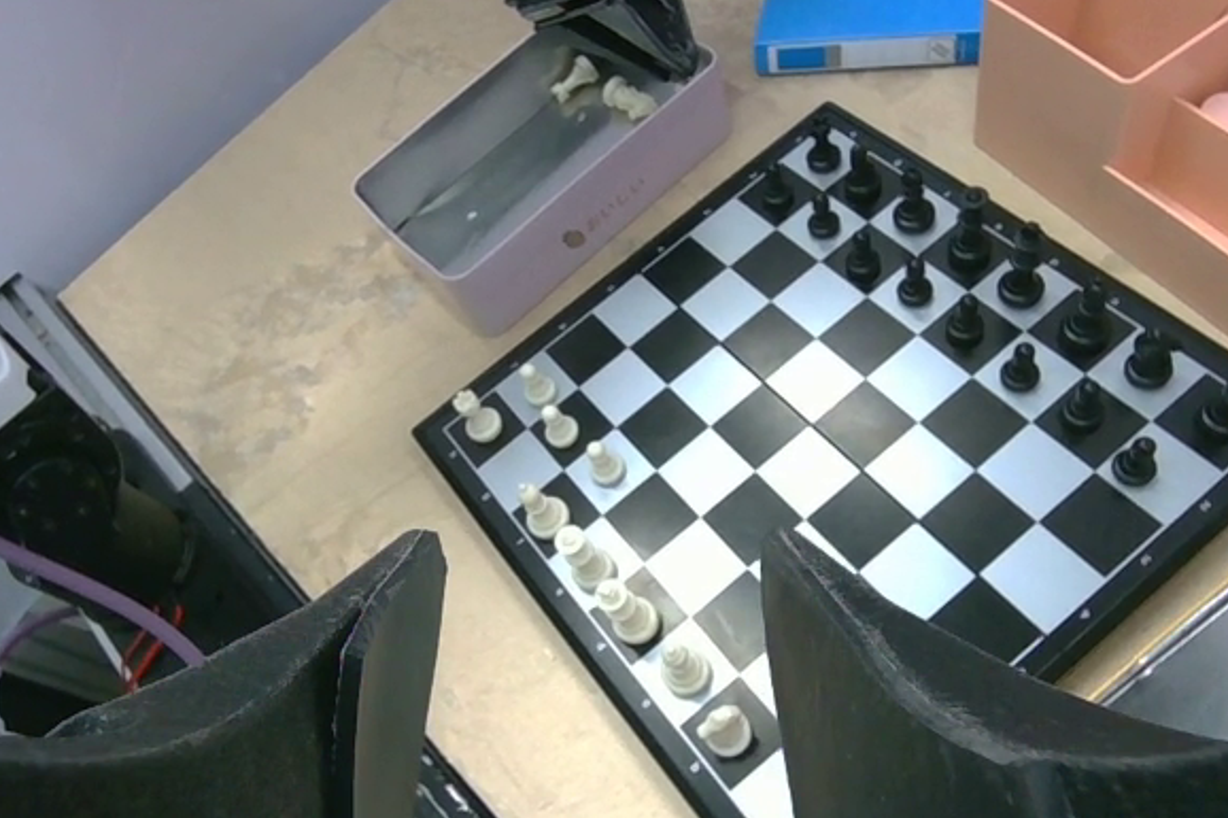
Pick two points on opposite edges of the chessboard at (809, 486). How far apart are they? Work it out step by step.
Real size: about 27.9 cm
Endpoints: (597, 677), (1070, 253)
Size in the image = sqrt((1070 - 597)^2 + (677 - 253)^2) = 635 px
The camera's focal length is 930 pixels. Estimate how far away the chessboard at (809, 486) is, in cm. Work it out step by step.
Distance = focal length * real size / size in the image = 930 * 27.9 / 635 = 40.9 cm
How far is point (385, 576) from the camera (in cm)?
11.9
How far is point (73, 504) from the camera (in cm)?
38.4
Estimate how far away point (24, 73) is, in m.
0.573
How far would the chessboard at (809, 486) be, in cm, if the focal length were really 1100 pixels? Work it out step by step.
Distance = focal length * real size / size in the image = 1100 * 27.9 / 635 = 48.3 cm
